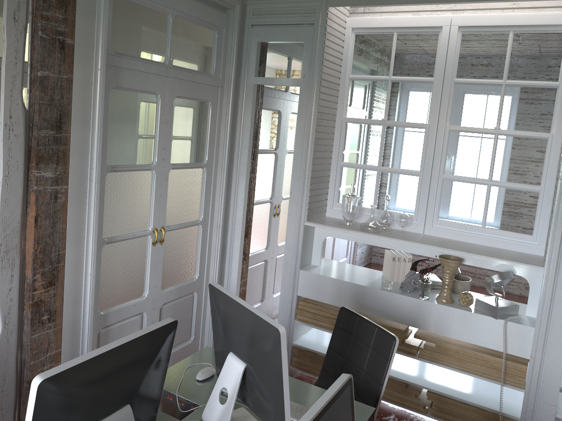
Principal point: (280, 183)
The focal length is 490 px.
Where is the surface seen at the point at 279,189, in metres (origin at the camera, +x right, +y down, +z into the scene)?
(-0.02, 0.06, 4.43)

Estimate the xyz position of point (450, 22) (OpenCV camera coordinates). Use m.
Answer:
(1.10, -1.05, 3.17)

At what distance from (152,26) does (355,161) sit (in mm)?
1668

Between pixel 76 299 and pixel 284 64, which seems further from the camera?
pixel 284 64

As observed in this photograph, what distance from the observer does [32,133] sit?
7.35ft

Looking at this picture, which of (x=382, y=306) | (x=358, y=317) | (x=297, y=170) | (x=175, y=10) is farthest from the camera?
(x=297, y=170)

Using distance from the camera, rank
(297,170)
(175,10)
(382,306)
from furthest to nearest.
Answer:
(297,170) → (382,306) → (175,10)

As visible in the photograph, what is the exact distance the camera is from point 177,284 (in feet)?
11.0

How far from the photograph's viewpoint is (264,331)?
5.19ft

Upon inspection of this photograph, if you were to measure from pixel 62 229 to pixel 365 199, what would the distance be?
6.70 feet

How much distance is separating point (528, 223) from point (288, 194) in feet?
7.18

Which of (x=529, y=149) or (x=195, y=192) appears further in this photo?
(x=195, y=192)

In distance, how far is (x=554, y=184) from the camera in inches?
115

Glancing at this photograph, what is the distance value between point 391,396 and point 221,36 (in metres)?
2.68

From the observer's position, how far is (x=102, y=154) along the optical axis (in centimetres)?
263

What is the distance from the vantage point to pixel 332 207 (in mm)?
3643

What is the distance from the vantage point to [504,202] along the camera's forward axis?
310 centimetres

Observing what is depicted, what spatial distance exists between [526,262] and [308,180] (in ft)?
4.68

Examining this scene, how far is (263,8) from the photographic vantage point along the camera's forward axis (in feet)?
11.3

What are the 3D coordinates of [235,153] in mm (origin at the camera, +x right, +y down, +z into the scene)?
(-336, -220, 3611)

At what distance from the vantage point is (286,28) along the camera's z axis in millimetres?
3371

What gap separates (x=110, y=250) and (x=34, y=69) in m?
1.08

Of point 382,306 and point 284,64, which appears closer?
point 382,306
